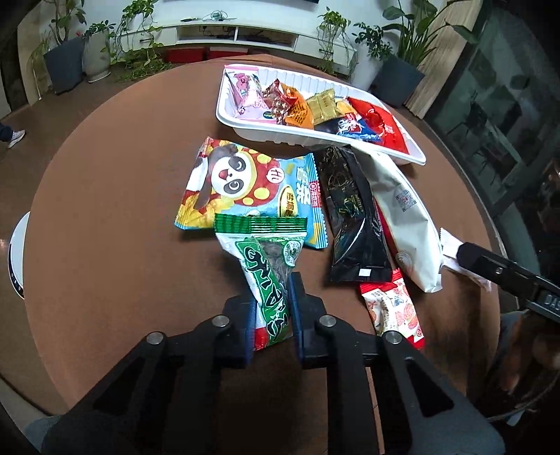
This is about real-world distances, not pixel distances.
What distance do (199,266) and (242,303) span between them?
0.063 metres

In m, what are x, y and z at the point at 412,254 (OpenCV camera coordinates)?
(0.119, 0.026, 0.155)

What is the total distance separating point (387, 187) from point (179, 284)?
197 mm

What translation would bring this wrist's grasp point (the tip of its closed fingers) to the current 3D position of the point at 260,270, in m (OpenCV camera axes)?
(-0.006, -0.012, -0.025)

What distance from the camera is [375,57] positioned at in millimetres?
1416

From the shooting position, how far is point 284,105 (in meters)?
0.233

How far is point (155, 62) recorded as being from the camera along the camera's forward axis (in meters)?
1.187

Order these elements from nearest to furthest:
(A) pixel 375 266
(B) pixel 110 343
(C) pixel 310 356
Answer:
(C) pixel 310 356
(B) pixel 110 343
(A) pixel 375 266

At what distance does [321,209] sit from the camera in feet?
0.566

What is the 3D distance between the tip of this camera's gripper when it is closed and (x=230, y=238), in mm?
41

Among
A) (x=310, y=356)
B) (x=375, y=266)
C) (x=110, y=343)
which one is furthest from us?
(x=375, y=266)

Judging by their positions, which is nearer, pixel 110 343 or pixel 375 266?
pixel 110 343

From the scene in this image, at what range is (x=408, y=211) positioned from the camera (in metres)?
0.164

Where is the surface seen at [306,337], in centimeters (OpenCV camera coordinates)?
(1.2, 4.2, 7.1)

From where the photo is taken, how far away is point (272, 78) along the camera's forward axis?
0.287 meters

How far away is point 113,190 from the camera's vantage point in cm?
15.4

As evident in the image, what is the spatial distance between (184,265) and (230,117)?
0.460 feet

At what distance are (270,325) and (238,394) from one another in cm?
6.0

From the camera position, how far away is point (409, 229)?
162mm

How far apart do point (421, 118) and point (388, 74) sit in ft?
2.747

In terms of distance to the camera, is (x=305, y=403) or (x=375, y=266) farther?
(x=375, y=266)

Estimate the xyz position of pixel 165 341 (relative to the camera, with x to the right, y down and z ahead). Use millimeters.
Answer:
(-40, 43, 63)

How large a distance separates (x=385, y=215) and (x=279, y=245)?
12.6 centimetres

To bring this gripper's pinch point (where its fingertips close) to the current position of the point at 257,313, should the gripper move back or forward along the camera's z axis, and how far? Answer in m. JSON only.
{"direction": "back", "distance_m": 0.035}

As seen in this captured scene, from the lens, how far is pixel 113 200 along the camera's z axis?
0.149 meters

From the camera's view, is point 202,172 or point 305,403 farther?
point 202,172

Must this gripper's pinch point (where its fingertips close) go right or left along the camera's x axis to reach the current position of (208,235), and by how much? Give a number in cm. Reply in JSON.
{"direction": "left", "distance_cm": 4.8}
